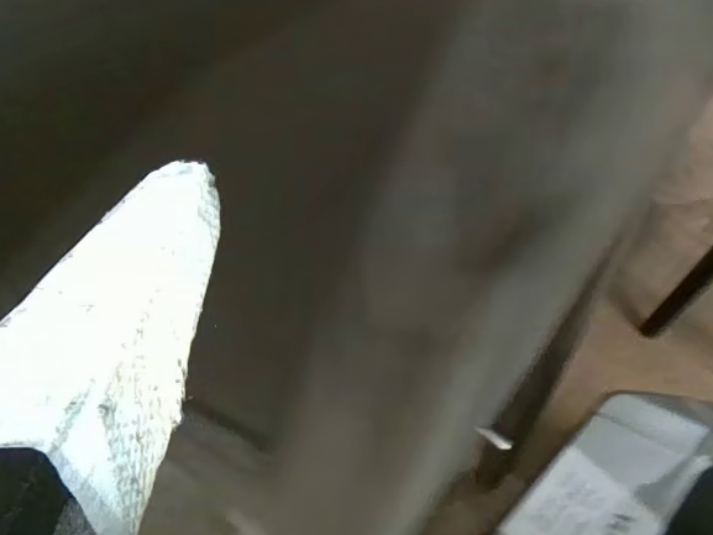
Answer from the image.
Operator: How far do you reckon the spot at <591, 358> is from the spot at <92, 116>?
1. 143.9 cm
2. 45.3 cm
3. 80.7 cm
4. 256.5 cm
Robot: 3
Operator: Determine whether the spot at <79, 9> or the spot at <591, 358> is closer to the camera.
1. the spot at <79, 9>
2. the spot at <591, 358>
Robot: 1
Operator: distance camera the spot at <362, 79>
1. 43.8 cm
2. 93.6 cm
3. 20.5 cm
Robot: 1
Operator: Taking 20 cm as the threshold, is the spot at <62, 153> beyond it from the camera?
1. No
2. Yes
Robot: 2
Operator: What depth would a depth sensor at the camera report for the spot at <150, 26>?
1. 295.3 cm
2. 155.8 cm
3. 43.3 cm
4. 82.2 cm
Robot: 3
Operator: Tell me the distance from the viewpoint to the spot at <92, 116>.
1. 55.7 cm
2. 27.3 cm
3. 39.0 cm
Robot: 3
